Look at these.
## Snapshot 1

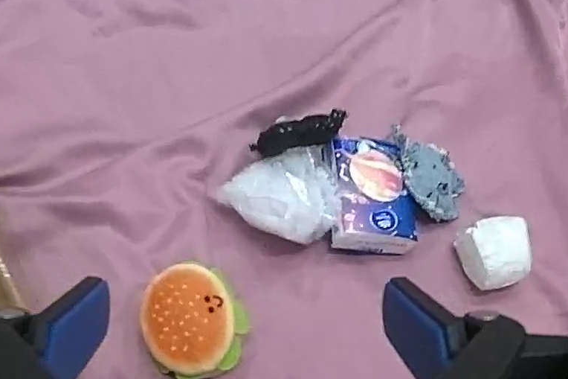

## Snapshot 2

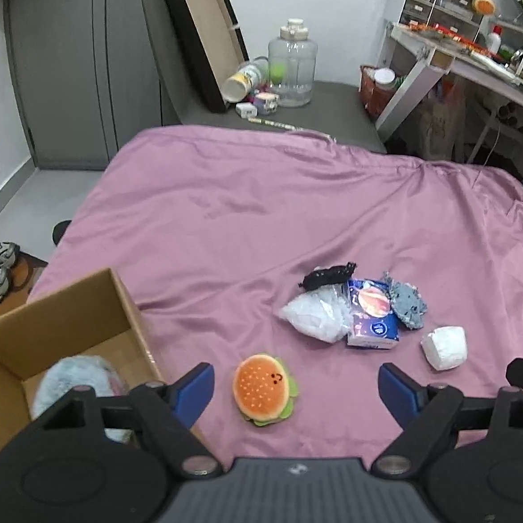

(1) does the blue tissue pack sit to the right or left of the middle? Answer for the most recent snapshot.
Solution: Right
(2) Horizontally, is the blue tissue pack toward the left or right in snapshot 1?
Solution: Right
